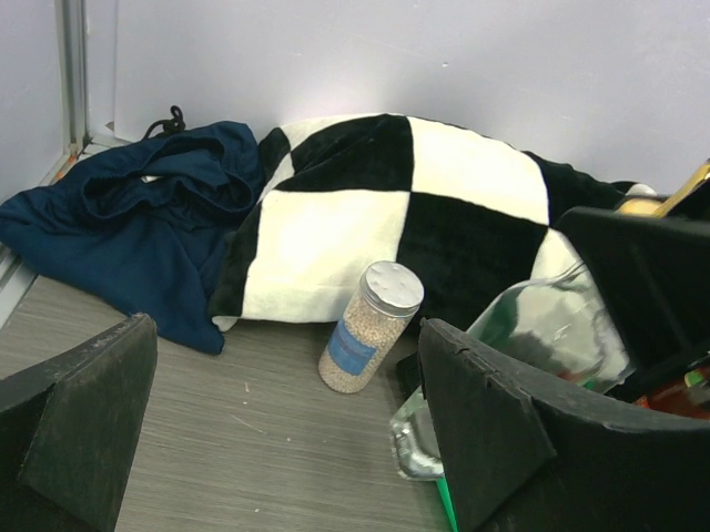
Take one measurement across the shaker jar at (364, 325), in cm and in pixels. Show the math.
Physical size ≈ 5.5 cm
Endpoints: (343, 314), (395, 341)
Size in the image = √((395 - 343)² + (341 - 314)²) = 59 px
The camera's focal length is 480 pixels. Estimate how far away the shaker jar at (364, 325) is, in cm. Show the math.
Depth = focal length × physical size / size in the image = 480 × 5.5 / 59 = 44.7 cm
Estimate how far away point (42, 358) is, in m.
0.452
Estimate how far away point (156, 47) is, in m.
0.648
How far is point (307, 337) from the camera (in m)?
0.553
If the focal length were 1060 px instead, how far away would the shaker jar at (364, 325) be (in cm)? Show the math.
Depth = focal length × physical size / size in the image = 1060 × 5.5 / 59 = 98.8 cm
